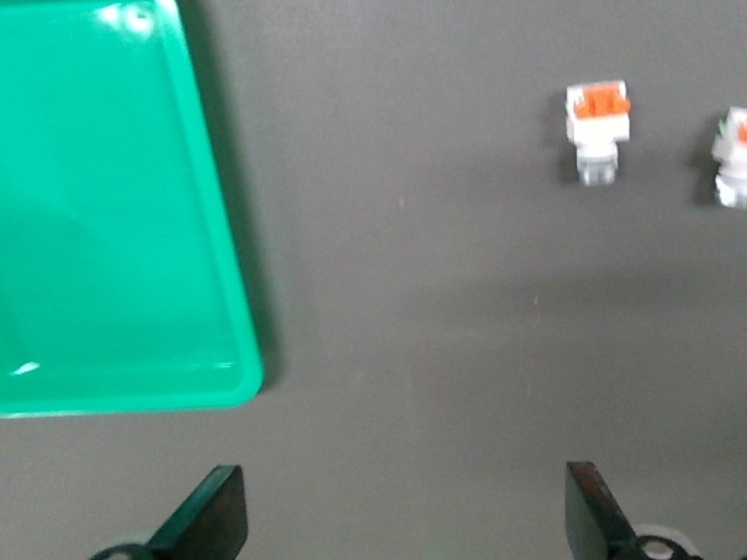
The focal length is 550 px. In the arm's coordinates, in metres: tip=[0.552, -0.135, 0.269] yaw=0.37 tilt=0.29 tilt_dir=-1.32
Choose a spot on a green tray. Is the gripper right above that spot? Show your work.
Green tray: at (118, 314)
Going straight down, the gripper lands at: (440, 238)
Gap right in the picture: about -0.270 m
Gap up in the picture: about -0.063 m
Picture right, in the arm's axes = (cos(yaw), sin(yaw)) = (cos(0.37), sin(0.37)) = (0.932, 0.362)
Picture up, in the arm's axes = (-sin(yaw), cos(yaw)) = (-0.362, 0.932)
Move = gap right * picture right + gap up * picture up = -0.270 * (0.932, 0.362) + (-0.063) * (-0.362, 0.932) = (-0.229, -0.156) m
New position = tip + move = (0.552, -0.135) + (-0.229, -0.156) = (0.323, -0.291) m
Distance to move = sqrt((-0.229)^2 + (-0.156)^2) = 0.277 m
Lined up (within 0.02 m)? 0.277 >= 0.02, so no
